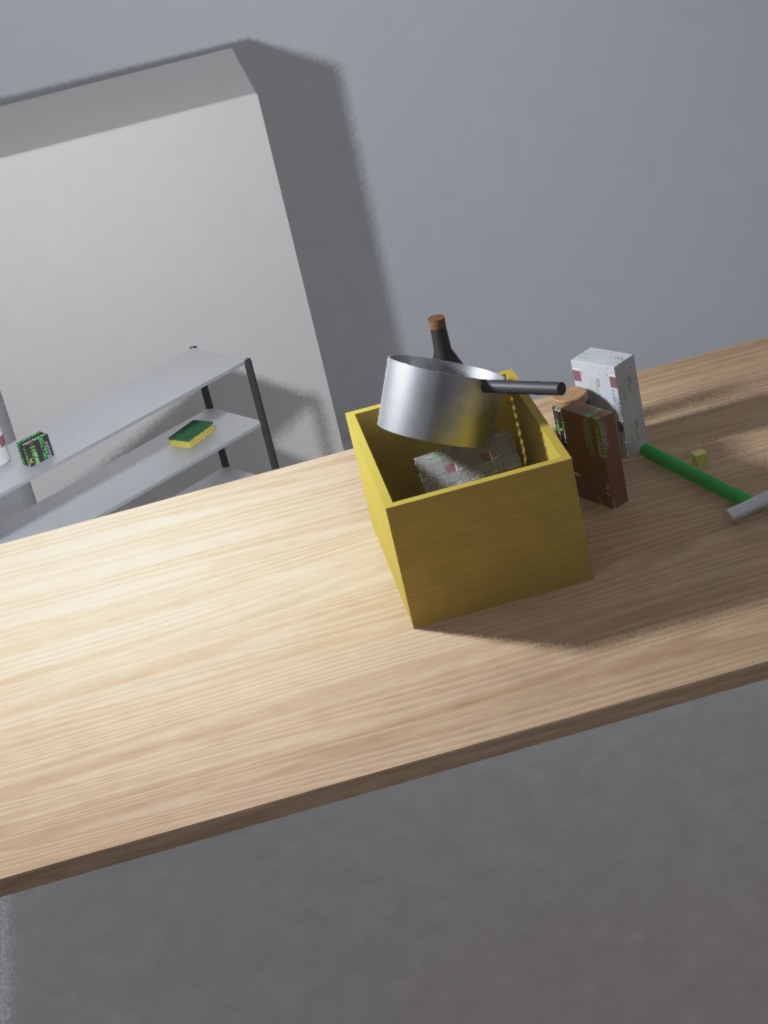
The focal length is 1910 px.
- the hammer seen at <712, 484> distance from viewpoint: 3.22 meters
- lens-to-pot seen at <448, 400> distance: 3.10 meters
- point-to-point distance the box seen at <614, 393>–the hammer seen at <712, 484>: 0.26 meters
- closest to lens, the box seen at <614, 393> or the spot at pixel <553, 374>: The box seen at <614, 393>
- farther target (the spot at pixel <491, 598>, the spot at pixel <556, 371>): The spot at pixel <556, 371>
